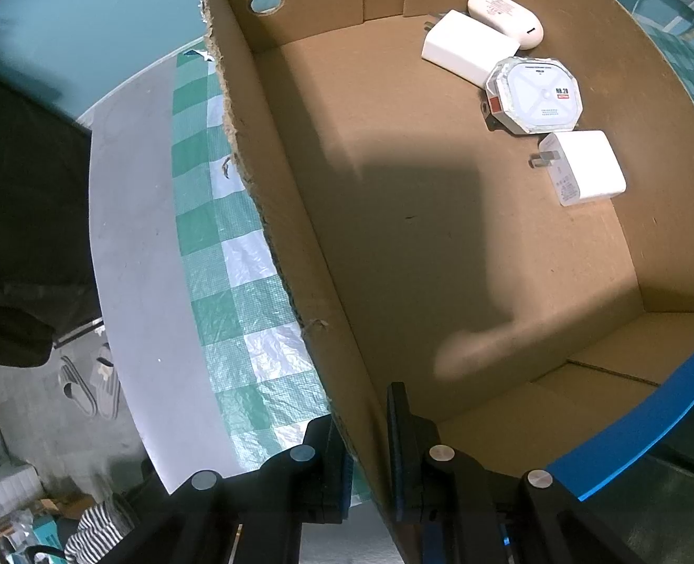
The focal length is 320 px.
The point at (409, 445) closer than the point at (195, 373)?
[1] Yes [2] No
1

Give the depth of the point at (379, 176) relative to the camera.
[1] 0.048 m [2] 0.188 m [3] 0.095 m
2

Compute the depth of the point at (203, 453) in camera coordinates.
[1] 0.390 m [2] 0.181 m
2

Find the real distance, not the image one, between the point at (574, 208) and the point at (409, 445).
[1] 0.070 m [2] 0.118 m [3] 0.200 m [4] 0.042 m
3

